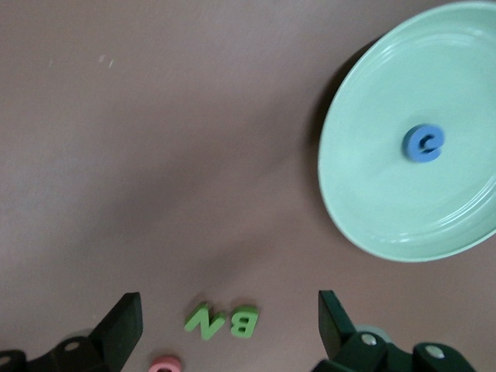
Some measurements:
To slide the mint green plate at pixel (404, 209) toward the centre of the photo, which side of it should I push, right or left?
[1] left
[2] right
[2] right

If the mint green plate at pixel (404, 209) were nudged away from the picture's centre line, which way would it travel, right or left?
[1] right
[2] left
[1] right

